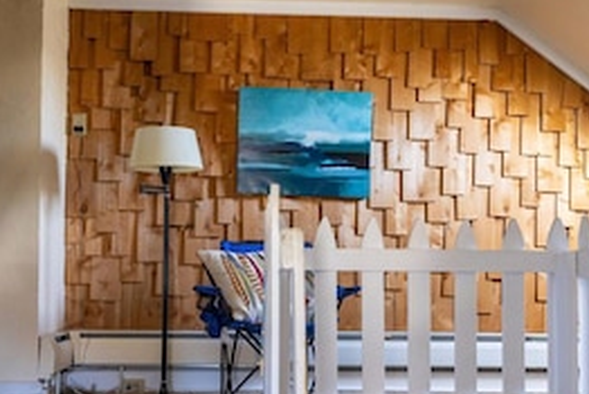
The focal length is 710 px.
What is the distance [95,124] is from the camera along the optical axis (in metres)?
4.39

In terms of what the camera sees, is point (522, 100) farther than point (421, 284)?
Yes

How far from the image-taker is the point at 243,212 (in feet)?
14.5

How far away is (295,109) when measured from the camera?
4468 millimetres

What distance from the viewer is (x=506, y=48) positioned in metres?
4.67

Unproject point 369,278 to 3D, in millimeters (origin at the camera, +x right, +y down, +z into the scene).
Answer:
(214, 238, 2051)

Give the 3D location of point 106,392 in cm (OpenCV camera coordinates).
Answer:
(-111, 115, 405)

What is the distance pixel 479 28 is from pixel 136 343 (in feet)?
9.42

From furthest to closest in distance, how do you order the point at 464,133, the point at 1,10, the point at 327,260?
the point at 464,133
the point at 1,10
the point at 327,260

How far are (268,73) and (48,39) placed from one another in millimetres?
1302

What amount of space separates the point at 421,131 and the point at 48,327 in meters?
2.52

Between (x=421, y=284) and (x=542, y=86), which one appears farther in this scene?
(x=542, y=86)

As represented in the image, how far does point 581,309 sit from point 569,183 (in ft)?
9.05

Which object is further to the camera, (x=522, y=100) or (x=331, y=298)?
(x=522, y=100)

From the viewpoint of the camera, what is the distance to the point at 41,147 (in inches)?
150

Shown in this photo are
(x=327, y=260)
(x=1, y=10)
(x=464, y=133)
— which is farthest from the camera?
(x=464, y=133)

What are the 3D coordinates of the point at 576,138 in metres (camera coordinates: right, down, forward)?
(1.75, -0.34, 4.61)

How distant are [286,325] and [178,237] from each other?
98.3 inches

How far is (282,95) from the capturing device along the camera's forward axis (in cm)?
447

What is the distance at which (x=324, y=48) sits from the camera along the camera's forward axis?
15.0 feet

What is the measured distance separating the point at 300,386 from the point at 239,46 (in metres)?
3.50

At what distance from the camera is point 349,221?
445 cm

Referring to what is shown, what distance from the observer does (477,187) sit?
4.55 meters
